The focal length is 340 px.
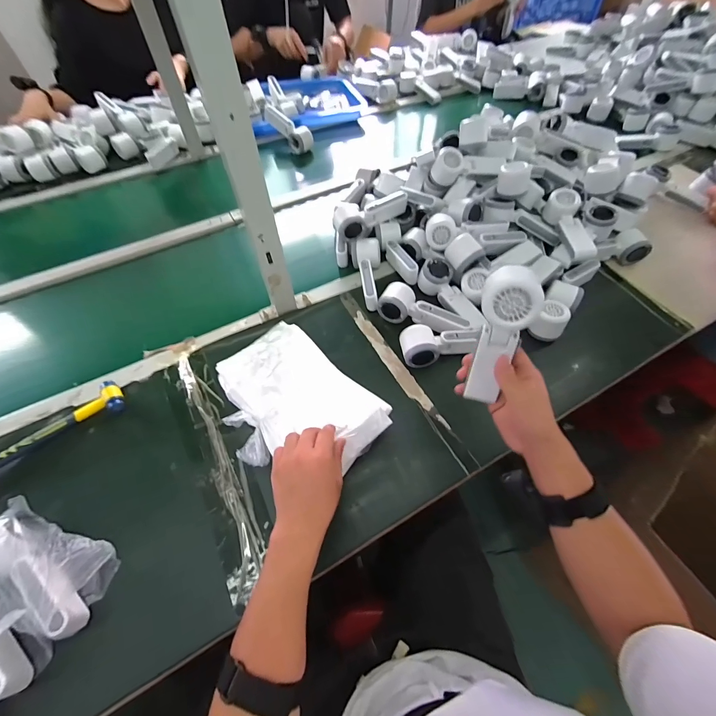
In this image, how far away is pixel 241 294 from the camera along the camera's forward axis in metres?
0.996

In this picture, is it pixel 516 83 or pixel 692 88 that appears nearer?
pixel 692 88

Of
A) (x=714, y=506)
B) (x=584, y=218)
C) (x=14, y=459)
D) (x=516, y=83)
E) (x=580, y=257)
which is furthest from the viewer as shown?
(x=516, y=83)

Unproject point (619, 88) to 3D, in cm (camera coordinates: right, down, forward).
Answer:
(82.8, -85.0, 106.5)

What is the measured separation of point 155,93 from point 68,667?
140.2 centimetres

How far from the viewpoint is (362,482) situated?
1.603 ft

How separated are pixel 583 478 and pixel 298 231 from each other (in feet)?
2.460

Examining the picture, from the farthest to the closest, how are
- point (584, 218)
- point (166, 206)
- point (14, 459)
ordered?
point (166, 206)
point (584, 218)
point (14, 459)

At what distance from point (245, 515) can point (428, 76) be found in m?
1.536

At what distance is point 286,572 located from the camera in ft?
1.097

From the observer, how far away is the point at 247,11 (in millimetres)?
1298

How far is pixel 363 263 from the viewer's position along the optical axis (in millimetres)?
663

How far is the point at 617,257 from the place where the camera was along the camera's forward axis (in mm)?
721

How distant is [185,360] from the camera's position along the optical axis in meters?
0.590

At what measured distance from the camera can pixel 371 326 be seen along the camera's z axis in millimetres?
636

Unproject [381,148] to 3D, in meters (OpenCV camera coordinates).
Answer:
(0.120, -1.096, 1.762)

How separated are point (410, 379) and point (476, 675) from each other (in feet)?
1.386

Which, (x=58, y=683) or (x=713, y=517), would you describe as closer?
(x=58, y=683)

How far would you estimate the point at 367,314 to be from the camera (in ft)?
2.132

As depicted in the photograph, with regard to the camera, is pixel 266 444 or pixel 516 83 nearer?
pixel 266 444

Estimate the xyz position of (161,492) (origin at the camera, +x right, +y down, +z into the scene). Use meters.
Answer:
(-0.279, 0.192, 0.480)

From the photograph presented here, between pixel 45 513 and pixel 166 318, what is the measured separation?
632 mm

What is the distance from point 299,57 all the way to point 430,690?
5.823ft
